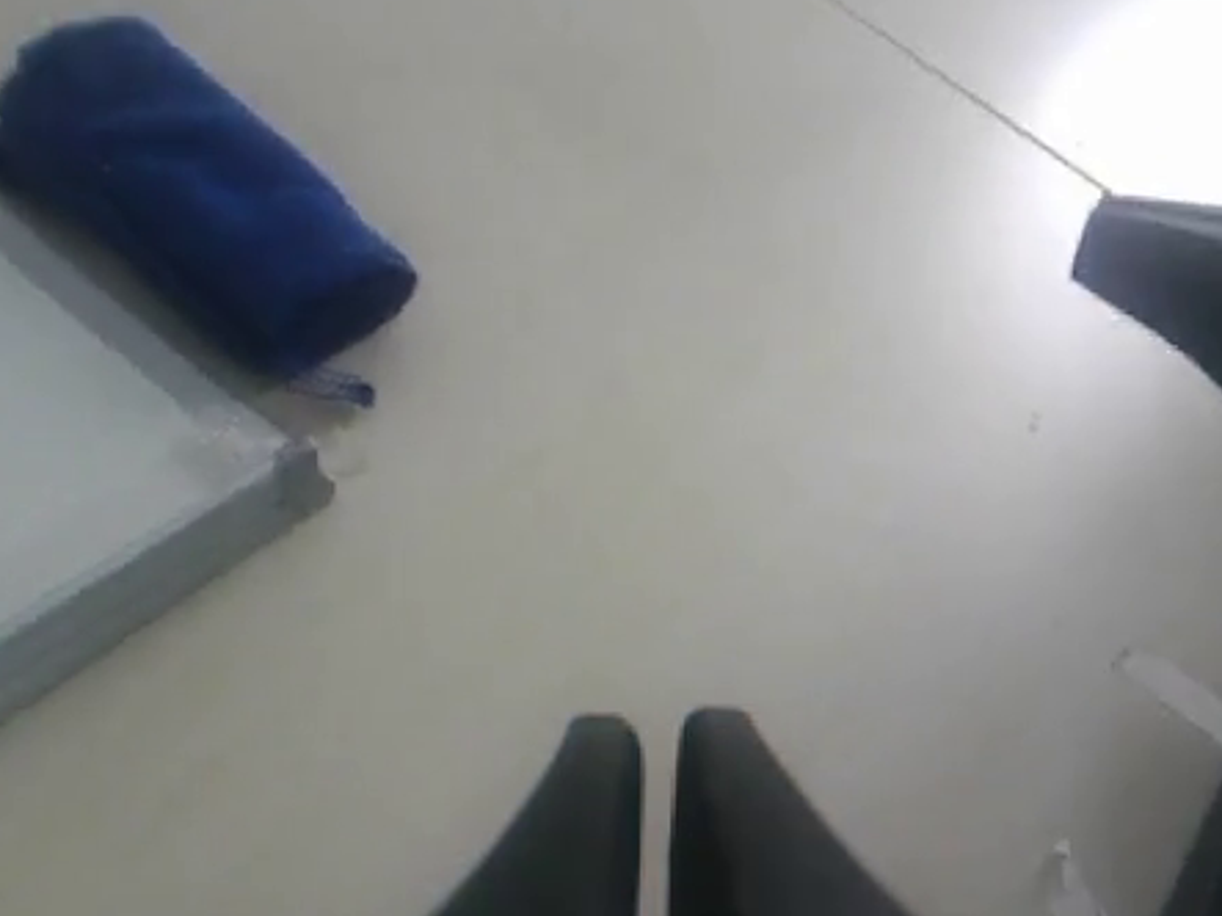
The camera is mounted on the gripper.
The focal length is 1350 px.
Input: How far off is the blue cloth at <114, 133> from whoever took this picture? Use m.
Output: The blue cloth at <114, 133> has a depth from the camera of 0.464 m.
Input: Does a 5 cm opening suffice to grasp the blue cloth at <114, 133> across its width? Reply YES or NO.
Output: NO
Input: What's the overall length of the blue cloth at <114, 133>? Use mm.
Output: The length of the blue cloth at <114, 133> is about 149 mm.
